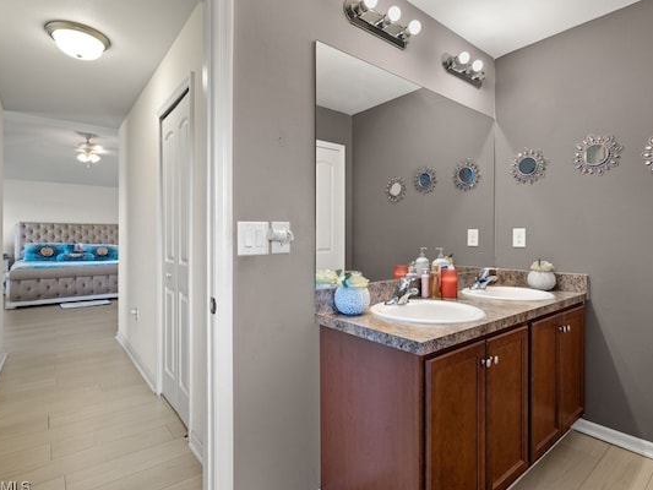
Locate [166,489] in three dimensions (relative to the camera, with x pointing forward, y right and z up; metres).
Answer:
(1.77, -0.74, -1.13)

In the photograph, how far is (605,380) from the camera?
6.72 feet

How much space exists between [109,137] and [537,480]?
5.37 m

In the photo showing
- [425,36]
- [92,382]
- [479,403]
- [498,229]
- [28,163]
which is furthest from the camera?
[28,163]

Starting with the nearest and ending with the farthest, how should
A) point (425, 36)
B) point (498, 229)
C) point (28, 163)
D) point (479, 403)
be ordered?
point (479, 403) < point (425, 36) < point (498, 229) < point (28, 163)

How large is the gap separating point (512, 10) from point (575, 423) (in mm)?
2336

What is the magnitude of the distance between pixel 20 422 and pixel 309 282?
2.21 m

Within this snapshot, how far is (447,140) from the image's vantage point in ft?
7.29

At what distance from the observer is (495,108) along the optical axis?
2.48m

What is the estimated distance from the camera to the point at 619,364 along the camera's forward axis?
2.00 metres

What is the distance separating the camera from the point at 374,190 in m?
1.94

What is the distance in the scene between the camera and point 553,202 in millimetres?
2229

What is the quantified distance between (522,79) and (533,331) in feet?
5.43

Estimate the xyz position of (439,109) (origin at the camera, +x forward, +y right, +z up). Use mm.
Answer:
(2128, 654, 783)

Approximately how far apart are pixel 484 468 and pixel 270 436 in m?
0.81

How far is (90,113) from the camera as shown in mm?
3725

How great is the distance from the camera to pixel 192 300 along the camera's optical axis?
210 centimetres

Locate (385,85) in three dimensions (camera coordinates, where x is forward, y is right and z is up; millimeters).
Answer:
(1850, 297, 800)

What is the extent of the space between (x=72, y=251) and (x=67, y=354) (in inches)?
168

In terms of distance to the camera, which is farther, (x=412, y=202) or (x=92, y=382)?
(x=92, y=382)

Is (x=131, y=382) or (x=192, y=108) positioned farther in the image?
(x=131, y=382)

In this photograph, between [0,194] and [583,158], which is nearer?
[583,158]

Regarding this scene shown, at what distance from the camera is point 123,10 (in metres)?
2.01
